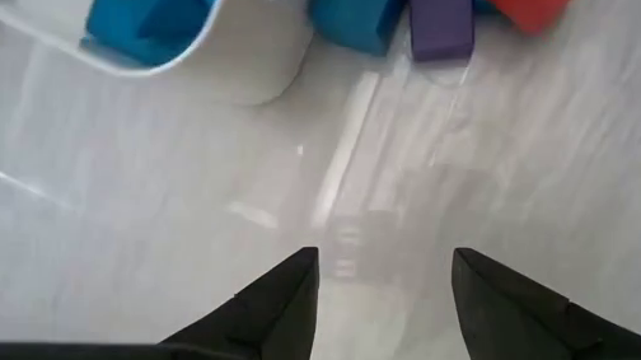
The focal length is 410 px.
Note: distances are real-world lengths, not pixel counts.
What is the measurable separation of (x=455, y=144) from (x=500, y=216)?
36 millimetres

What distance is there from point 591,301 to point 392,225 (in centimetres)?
8.6

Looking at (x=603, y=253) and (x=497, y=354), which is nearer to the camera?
(x=497, y=354)

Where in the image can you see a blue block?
[359, 3]

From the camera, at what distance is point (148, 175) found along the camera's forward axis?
211 mm

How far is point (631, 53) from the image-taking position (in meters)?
0.159

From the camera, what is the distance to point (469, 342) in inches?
3.61

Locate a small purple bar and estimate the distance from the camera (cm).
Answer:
(441,13), 16.3 cm

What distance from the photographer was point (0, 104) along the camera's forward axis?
236 millimetres

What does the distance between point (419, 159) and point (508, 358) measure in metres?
0.113

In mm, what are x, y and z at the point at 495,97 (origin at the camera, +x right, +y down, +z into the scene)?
(74, -35, 171)

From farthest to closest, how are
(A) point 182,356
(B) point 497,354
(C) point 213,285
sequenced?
(C) point 213,285
(B) point 497,354
(A) point 182,356

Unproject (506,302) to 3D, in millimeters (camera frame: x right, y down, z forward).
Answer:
(35, 23, 74)

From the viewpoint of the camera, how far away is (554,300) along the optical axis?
73 millimetres

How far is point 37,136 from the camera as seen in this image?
229mm

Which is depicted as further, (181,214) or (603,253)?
(181,214)

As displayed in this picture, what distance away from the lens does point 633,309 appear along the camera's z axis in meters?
0.155

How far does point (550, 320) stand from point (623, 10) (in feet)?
0.513

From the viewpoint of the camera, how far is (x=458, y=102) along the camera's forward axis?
0.175 metres
